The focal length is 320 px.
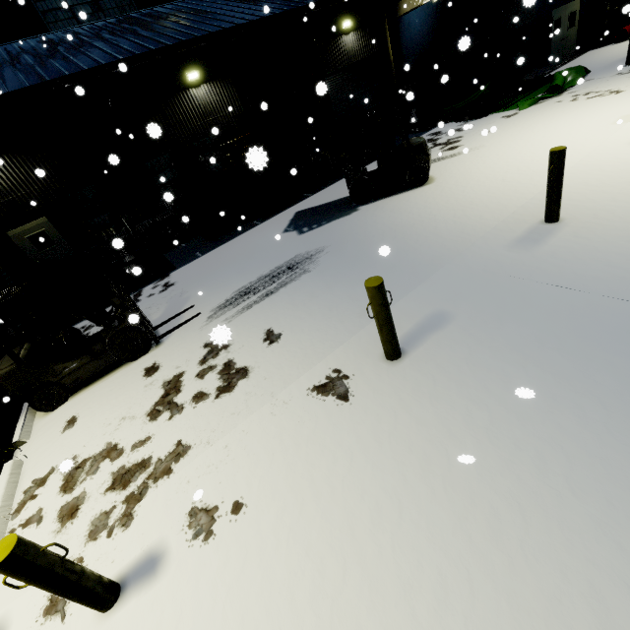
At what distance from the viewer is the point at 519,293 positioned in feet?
13.9

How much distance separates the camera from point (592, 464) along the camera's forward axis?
248 cm

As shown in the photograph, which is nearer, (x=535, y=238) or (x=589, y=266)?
(x=589, y=266)

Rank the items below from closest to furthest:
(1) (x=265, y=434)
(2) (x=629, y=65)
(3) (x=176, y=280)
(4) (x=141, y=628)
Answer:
(4) (x=141, y=628) < (1) (x=265, y=434) < (3) (x=176, y=280) < (2) (x=629, y=65)

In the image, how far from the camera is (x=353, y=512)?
9.09ft

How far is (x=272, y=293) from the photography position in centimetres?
702

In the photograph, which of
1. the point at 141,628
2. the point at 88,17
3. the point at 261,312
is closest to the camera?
the point at 141,628

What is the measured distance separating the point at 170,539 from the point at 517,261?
570cm

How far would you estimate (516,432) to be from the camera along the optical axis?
9.35 feet

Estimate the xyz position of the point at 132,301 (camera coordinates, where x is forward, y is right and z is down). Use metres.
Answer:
(7.03, -4.07, -0.30)

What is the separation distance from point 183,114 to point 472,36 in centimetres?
1547

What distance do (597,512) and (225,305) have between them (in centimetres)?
672

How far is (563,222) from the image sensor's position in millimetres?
5215

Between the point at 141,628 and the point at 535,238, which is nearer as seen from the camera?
the point at 141,628

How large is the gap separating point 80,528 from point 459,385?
4.73 meters

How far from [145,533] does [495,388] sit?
3937 millimetres

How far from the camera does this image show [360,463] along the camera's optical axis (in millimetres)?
3096

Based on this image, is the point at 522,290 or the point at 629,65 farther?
the point at 629,65

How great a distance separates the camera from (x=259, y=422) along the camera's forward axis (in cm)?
395

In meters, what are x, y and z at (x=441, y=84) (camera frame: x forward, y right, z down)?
(19.23, 7.72, -14.10)

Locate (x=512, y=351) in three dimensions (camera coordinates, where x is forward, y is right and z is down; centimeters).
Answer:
(354, 222, 42)

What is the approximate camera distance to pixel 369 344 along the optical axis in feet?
14.5

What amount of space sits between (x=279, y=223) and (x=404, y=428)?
9.36m
